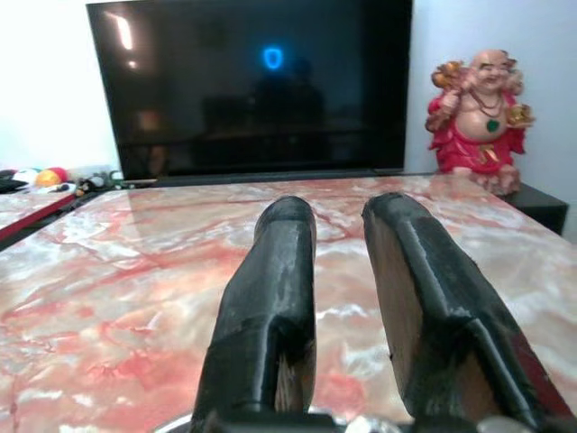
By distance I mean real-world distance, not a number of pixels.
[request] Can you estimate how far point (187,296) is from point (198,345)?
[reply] Approx. 9.4 centimeters
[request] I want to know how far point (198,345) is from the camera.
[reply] Approx. 35.0 centimeters
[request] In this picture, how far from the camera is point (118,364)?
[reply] Approx. 33.1 centimeters
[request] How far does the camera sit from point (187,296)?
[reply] Approx. 43.4 centimeters
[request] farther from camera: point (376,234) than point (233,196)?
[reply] Nope
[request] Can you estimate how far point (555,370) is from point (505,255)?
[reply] Approx. 21.1 centimeters
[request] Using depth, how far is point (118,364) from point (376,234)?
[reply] Approx. 32.8 centimeters
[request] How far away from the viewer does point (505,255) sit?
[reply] Approx. 47.4 centimeters
